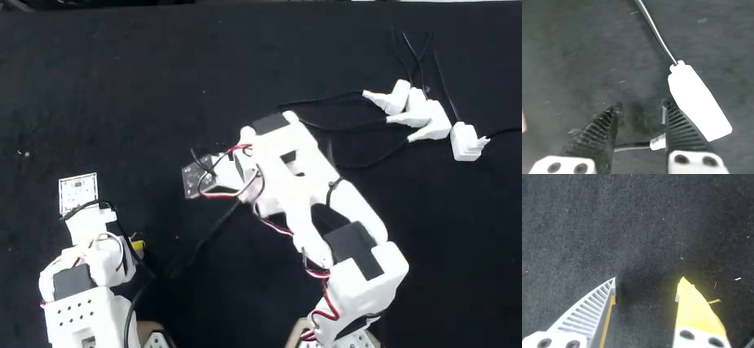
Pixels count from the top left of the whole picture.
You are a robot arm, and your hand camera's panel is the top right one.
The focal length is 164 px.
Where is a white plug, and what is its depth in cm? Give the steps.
Position in the image: (700, 104)
Endpoints: (671, 65), (720, 138)
Apparent span = sqrt((720 - 671)**2 + (138 - 65)**2) = 88 px
Actual span ~ 6.3 cm
Distance from the camera = focal length * actual span / apparent span = 164 * 6.3 / 88 = 11.7 cm
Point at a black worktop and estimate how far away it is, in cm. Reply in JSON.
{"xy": [569, 47], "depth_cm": 12.9}
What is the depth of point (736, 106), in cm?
13.0
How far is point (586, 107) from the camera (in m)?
0.156
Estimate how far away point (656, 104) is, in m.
0.142
